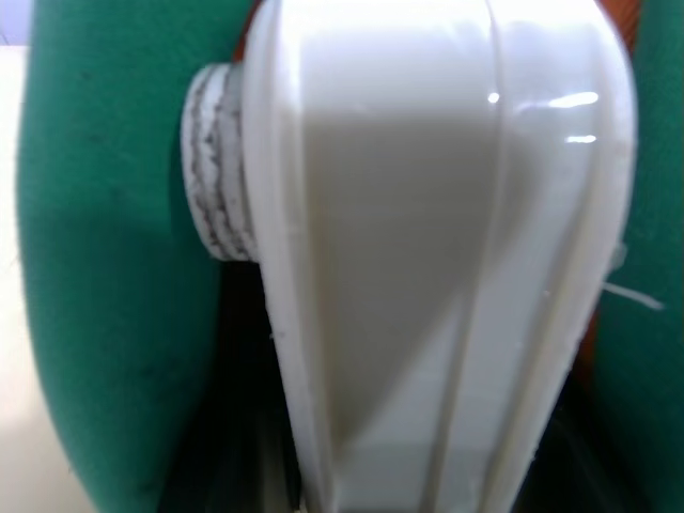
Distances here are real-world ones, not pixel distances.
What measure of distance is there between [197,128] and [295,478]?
5.0 cm

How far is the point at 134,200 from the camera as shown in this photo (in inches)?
2.15

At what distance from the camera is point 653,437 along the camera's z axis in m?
0.057

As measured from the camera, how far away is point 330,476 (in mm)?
61

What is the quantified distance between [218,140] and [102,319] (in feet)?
0.094

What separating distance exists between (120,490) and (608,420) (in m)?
0.073

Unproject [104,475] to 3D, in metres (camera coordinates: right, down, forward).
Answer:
(-0.035, 0.032, 0.062)

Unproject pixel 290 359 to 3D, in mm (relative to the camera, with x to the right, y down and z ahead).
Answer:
(-7, 14, 57)

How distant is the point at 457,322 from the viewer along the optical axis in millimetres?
54

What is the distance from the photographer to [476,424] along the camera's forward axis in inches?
2.23

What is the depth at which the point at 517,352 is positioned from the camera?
0.181ft

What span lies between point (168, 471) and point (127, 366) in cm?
1.8

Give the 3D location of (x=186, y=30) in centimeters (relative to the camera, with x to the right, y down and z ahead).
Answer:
(-2.0, -2.9, 5.3)

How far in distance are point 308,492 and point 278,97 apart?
56 mm

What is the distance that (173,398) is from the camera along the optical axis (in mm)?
60

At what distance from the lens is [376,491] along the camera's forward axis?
6.0cm

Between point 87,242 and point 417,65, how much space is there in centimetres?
4.8

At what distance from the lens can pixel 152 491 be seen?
0.206 ft
